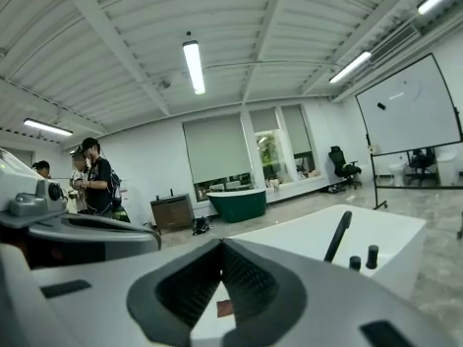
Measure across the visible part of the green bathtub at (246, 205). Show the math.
Physical size ≈ 101.6 cm
Endpoints: (215, 208), (265, 204)
Apparent size = √((265 − 215)² + (208 − 204)²) = 50 px
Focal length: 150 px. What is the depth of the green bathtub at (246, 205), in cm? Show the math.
Distance = focal length × physical size / apparent size = 150 × 101.6 / 50 = 304.8 cm
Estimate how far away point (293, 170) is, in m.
3.657
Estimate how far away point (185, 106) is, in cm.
338.5
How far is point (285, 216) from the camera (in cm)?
261.9
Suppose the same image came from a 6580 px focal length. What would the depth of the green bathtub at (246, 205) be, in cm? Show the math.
Distance = focal length × physical size / apparent size = 6580 × 101.6 / 50 = 13370.6 cm
